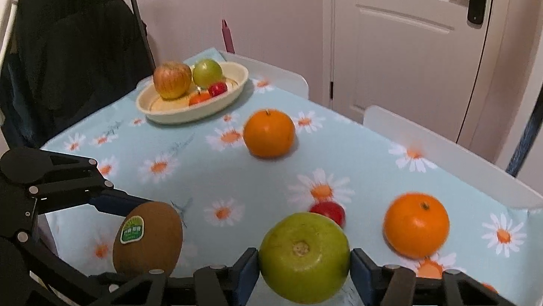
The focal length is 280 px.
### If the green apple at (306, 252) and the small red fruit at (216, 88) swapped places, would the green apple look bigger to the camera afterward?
No

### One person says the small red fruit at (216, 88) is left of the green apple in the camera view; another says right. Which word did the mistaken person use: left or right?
Right

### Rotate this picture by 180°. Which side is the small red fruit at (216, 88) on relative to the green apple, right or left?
Right

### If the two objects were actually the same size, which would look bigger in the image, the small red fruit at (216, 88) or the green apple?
The green apple

